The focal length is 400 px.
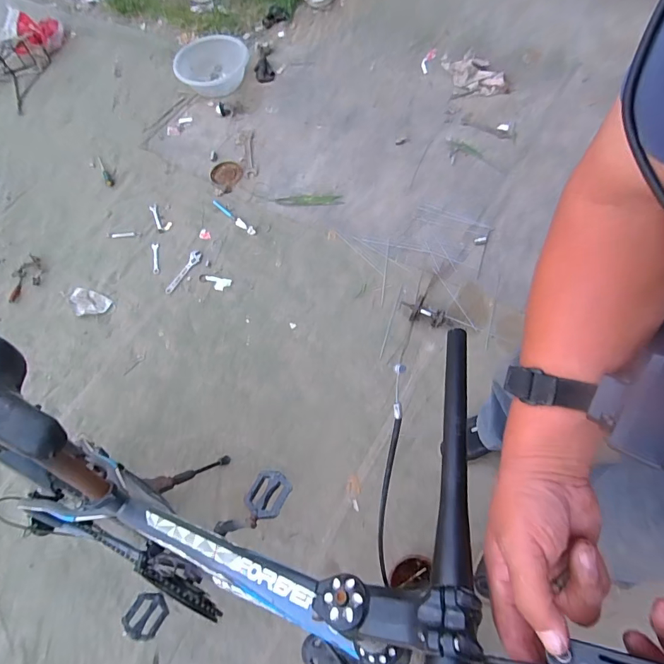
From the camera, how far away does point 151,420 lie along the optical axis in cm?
116.9

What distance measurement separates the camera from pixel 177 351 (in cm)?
128.9

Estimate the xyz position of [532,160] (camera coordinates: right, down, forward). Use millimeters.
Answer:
(771, -659, 1540)

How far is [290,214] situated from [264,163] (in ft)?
1.018

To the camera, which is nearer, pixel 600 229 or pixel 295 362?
pixel 600 229

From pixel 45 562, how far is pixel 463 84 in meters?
2.195

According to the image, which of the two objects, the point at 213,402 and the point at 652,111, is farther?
the point at 213,402

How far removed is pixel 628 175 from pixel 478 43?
2132 mm

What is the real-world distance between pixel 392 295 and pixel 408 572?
791 millimetres

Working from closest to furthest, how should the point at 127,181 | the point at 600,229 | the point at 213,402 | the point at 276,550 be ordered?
the point at 600,229 → the point at 276,550 → the point at 213,402 → the point at 127,181

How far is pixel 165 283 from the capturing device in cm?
143.5

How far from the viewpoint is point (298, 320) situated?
133.1 cm

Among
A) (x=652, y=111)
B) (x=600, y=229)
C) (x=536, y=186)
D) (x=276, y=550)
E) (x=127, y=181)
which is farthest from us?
(x=127, y=181)

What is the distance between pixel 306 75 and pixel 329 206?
0.843 m

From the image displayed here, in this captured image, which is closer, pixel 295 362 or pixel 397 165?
pixel 295 362

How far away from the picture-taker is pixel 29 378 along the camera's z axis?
50.02 inches

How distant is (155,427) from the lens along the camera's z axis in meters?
1.169

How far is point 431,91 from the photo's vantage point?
172.8cm

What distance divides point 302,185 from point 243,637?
4.791 ft

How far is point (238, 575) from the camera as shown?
45.6 cm

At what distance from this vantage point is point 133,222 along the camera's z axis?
5.132 ft

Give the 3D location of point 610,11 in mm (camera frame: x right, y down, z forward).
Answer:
(1156, -1332, 1664)

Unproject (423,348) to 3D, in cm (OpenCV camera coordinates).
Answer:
(28.1, 5.1, 123.1)
